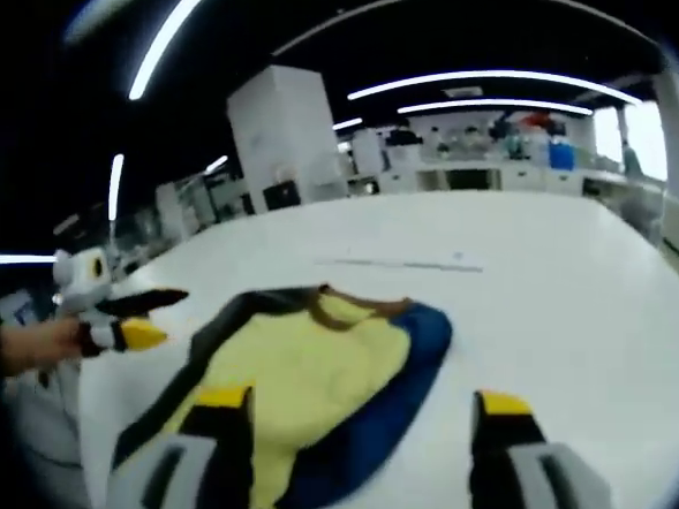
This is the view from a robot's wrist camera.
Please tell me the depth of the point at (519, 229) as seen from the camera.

approximately 341 millimeters

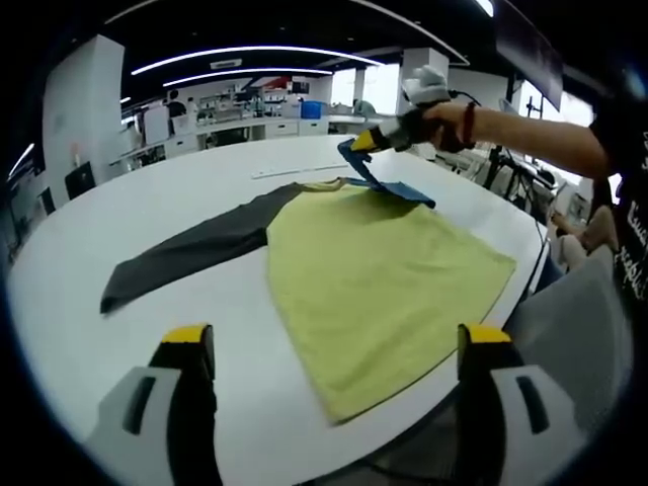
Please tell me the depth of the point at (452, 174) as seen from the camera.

approximately 717 millimeters

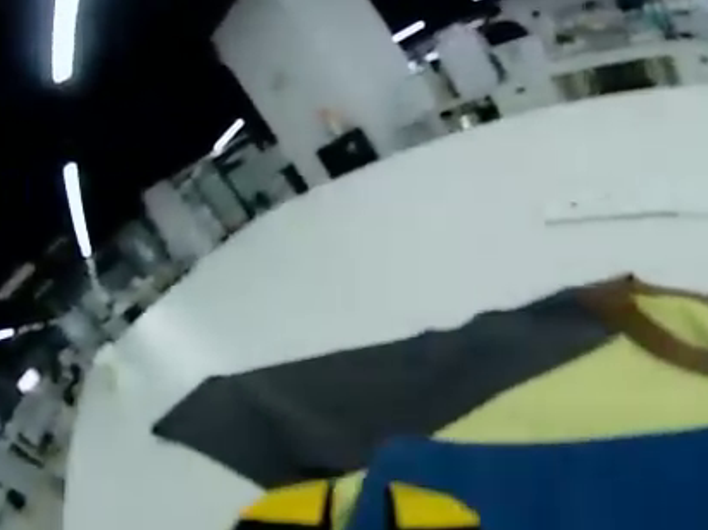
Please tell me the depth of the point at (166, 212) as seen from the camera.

approximately 4674 millimeters

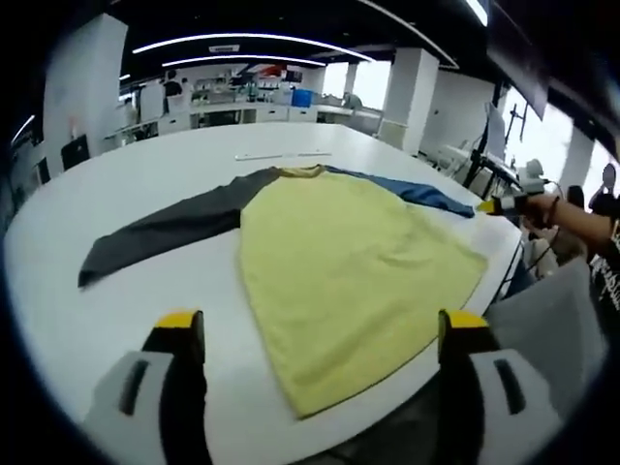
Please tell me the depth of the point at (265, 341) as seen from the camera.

approximately 155 millimeters

